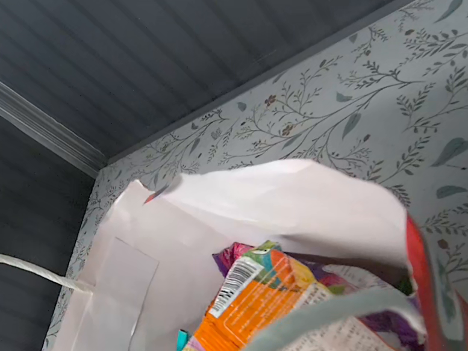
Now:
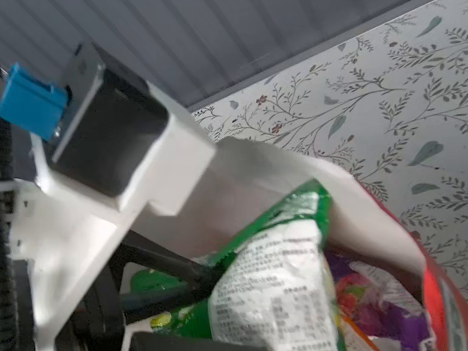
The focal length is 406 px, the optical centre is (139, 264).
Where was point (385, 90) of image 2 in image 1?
[403, 83]
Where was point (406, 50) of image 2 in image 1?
[424, 37]
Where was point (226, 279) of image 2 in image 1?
moved
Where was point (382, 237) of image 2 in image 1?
moved
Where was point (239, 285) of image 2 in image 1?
moved
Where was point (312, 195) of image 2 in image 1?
moved
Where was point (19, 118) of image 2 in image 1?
moved
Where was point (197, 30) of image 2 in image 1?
[198, 32]
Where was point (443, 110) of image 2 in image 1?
out of view
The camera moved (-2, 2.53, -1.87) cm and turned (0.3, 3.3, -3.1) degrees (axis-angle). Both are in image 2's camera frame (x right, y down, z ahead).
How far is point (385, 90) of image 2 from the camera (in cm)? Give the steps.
Same point in image 1: (403, 83)
Lens distortion: small, but non-square pixels can throw off triangulation
Depth by eye ≈ 47.2 cm
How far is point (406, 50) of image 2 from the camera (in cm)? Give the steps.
Same point in image 1: (424, 37)
Lens distortion: small, but non-square pixels can throw off triangulation
Depth by eye ≈ 47.4 cm
